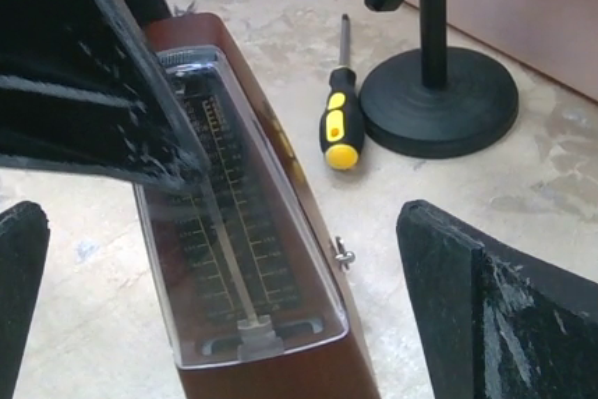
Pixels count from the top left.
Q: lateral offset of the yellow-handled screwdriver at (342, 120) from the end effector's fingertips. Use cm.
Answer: Right 7.7 centimetres.
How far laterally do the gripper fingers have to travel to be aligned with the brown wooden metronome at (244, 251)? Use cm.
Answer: Right 0.7 centimetres.
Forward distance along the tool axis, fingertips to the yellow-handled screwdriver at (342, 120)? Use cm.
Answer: 18.8 centimetres.
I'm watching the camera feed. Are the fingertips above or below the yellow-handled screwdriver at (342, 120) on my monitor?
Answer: Below.
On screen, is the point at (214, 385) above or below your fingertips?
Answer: Below.
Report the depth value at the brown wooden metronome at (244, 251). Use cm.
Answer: 22.6 centimetres.
